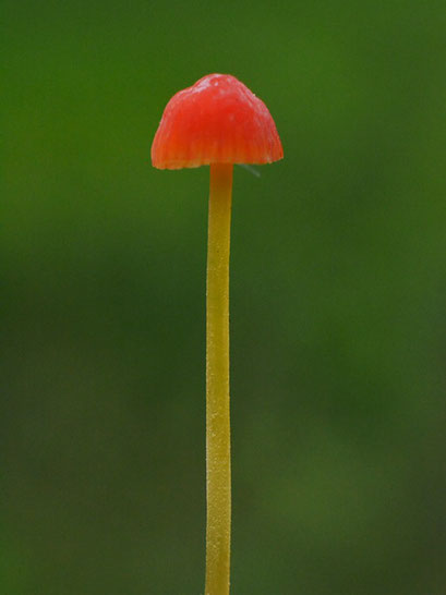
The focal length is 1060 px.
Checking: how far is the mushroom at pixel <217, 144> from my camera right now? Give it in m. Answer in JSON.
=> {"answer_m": 0.080}
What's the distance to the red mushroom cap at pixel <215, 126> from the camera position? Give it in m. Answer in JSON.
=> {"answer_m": 0.080}
